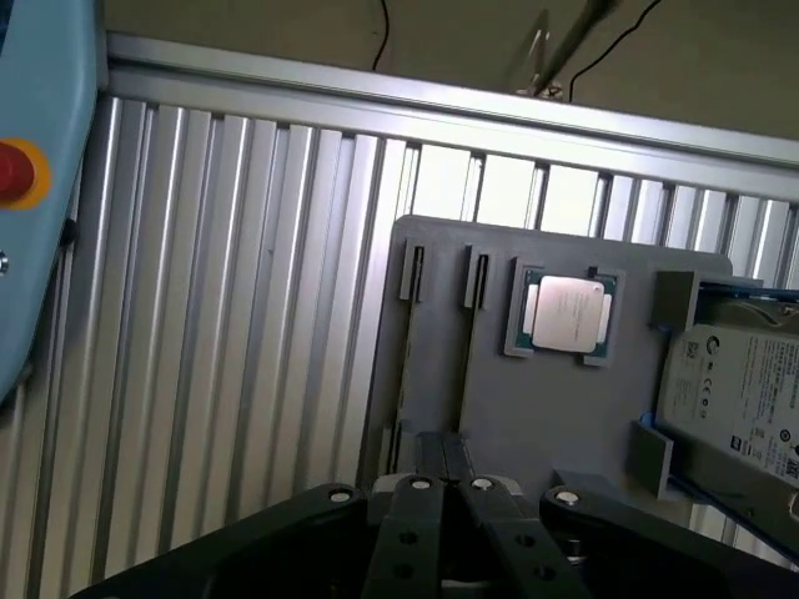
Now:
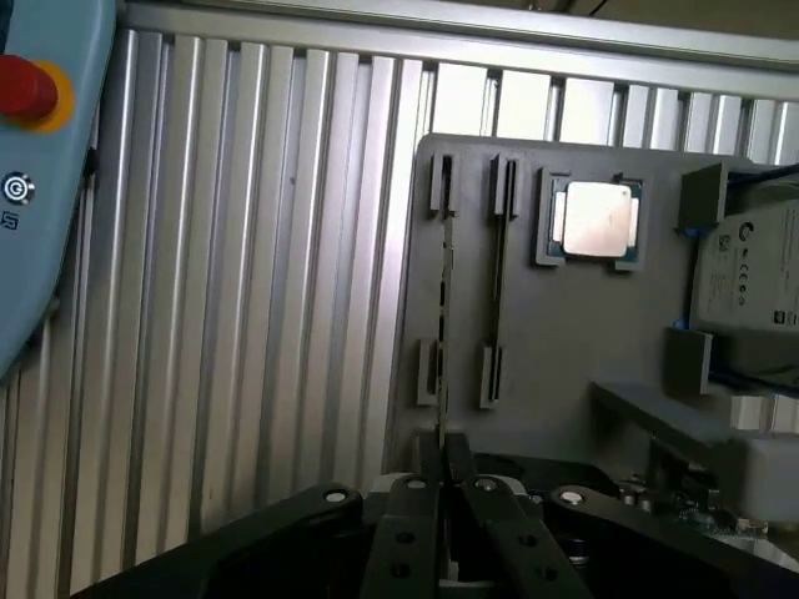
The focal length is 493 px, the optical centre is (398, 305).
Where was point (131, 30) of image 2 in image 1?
[115, 98]
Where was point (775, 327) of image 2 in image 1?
[731, 452]
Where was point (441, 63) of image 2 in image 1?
[424, 144]
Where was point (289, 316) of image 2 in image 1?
[259, 386]
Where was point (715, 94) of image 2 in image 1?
[700, 188]
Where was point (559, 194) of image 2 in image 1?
[532, 286]
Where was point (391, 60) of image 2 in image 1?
[374, 139]
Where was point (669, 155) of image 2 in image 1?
[647, 250]
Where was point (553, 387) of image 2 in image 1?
[516, 473]
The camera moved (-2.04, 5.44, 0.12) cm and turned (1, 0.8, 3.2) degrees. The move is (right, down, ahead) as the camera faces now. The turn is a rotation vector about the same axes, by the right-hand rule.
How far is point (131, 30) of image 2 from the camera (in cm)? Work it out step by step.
Same point in image 1: (115, 98)
Lens distortion: small
With the camera's turn undone = (115, 98) rotated by (-1, -0.8, -3.2) degrees = (97, 123)
Parallax in y = 123 − 30 = 93 px
Pixels from centre = 123 − 305 = -182 px
Depth = (focal length × move down − pixels from centre × move ahead) / parallax = (493 × 5.44 − (-182) × 0.12) / 93 = (2681.92 − (-21.84)) / 93 = 2703.76 / 93 = 29.1 cm
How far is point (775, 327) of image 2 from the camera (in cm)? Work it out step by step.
Same point in image 1: (731, 452)
Lens distortion: small
With the camera's turn undone = (731, 452) rotated by (-1, -0.8, -3.2) degrees = (731, 441)
Parallax in y = 441 − 327 = 114 px
Pixels from centre = 441 − 305 = 136 px
Depth = (focal length × move down − pixels from centre × move ahead) / parallax = (493 × 5.44 − 136 × 0.12) / 114 = (2681.92 − 16.32) / 114 = 2665.6 / 114 = 23.4 cm
